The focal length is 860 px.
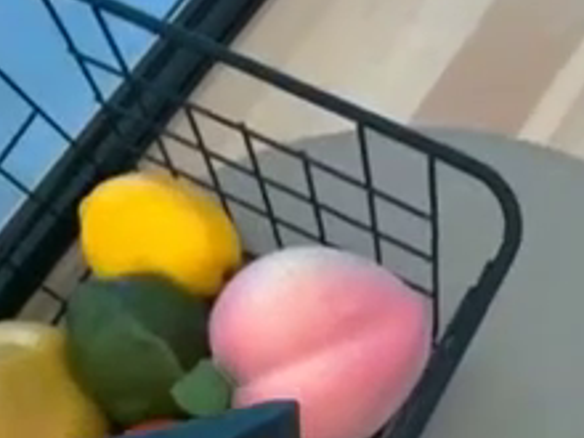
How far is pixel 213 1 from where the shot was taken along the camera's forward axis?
0.442 metres

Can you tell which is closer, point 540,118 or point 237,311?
point 237,311

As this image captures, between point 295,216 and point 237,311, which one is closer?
point 237,311

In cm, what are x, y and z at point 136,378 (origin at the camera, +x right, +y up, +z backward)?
(-5.5, -5.8, -31.5)

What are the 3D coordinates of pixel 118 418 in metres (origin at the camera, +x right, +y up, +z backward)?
(-0.064, -0.075, -0.326)

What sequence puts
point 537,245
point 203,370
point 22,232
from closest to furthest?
point 203,370
point 537,245
point 22,232

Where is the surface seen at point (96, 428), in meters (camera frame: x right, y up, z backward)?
(-0.073, -0.080, -0.331)

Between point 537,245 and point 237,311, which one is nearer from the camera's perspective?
point 237,311

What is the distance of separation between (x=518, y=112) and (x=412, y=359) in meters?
0.145

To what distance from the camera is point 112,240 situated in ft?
1.197

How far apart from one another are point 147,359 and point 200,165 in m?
0.125

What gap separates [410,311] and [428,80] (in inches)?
5.65

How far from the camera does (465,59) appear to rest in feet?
1.347

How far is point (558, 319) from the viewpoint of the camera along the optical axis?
0.347 m

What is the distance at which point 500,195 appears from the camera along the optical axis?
0.242 m

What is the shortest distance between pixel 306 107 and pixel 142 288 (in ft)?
0.434

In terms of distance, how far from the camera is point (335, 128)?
1.342 ft

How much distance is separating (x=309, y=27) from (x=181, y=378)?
8.04 inches

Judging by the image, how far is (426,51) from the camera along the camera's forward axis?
41.7 centimetres

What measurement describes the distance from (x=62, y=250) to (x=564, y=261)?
0.742 feet

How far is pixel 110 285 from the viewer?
1.094ft

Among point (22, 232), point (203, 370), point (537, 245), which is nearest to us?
point (203, 370)

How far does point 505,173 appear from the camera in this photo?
0.381m
